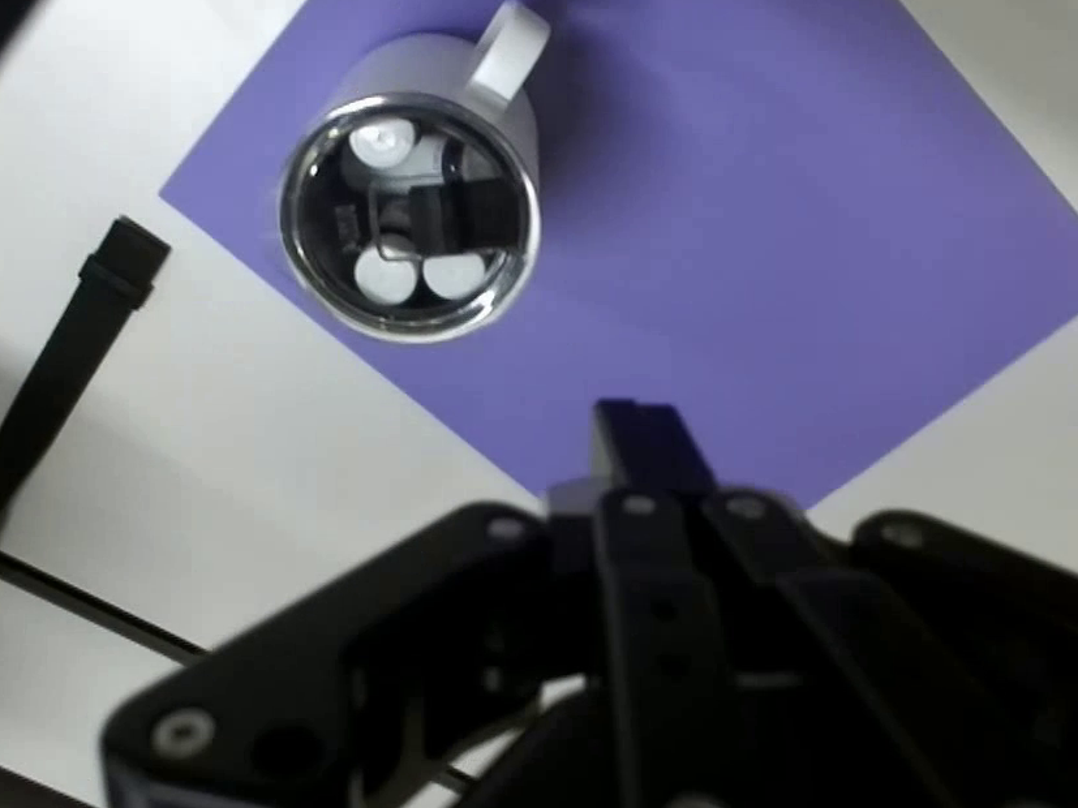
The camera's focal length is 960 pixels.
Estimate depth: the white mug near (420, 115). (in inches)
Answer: It's about 11.6 in away.
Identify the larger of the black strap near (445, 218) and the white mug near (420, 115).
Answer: I'd go with the white mug.
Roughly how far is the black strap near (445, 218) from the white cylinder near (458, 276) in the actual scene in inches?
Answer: roughly 1.0 in
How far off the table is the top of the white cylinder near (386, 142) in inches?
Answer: It reaches 3.5 in.
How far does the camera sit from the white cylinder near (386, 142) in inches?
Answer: Approximately 12.0 in.
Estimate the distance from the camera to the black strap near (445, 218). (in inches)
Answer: Its depth is about 12.2 in.
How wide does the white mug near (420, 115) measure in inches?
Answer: Around 3.1 in, I'd say.
